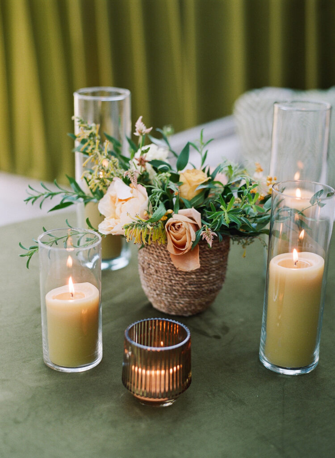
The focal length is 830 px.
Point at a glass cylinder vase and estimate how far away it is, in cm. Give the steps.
Pixel: (114, 127)
Opposite edges: (100, 87), (106, 268)
Apparent size = √((106 - 100)² + (268 - 87)²) = 181 px
Physical size ≈ 30.8 cm
Distance from the camera = focal length × physical size / apparent size = 830 × 30.8 / 181 = 141.2 cm
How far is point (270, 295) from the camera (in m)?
1.094
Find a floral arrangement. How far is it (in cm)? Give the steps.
Pixel: (165, 193)
Opposite edges: (29, 188), (269, 217)
Apparent size = √((269 - 29)² + (217 - 188)²) = 242 px
Physical size ≈ 34.3 cm
Distance from the camera = focal length × physical size / apparent size = 830 × 34.3 / 242 = 117.6 cm
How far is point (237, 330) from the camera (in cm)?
120.2
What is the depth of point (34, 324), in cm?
120.2
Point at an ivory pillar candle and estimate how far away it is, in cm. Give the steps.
Pixel: (293, 308)
Opposite edges: (287, 366), (299, 252)
Apparent size = √((299 - 287)² + (366 - 252)²) = 115 px
Physical size ≈ 15.0 cm
Distance from the camera = focal length × physical size / apparent size = 830 × 15.0 / 115 = 108.3 cm
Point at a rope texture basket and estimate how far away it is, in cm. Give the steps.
Pixel: (182, 283)
Opposite edges: (142, 284), (225, 272)
Apparent size = √((225 - 142)² + (284 - 272)²) = 84 px
Physical size ≈ 12.3 cm
Distance from the camera = focal length × physical size / apparent size = 830 × 12.3 / 84 = 121.5 cm
